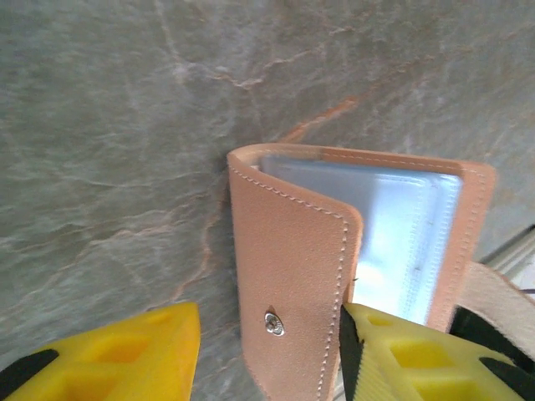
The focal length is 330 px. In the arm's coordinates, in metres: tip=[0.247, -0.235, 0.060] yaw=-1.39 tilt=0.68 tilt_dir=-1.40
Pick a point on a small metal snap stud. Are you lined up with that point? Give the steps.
Small metal snap stud: pixel (273, 322)
Spot straight below the gripper: (188, 247)
Error right in the image ≈ 0.013 m
Error up in the image ≈ -0.019 m
Image right, in the arm's axes = (cos(yaw), sin(yaw)) = (cos(-1.39), sin(-1.39)) = (0.180, -0.984)
Image up, in the arm's axes = (-sin(yaw), cos(yaw)) = (0.984, 0.180)
Move = error right * image right + error up * image up = 0.013 * (0.180, -0.984) + (-0.019) * (0.984, 0.180) = (-0.016, -0.016) m
New position = tip + move = (0.247, -0.235) + (-0.016, -0.016) = (0.231, -0.251) m
Distance to move = sqrt((-0.016)^2 + (-0.016)^2) = 0.023 m
Lined up (within 0.02 m)? 0.023 >= 0.02, so no
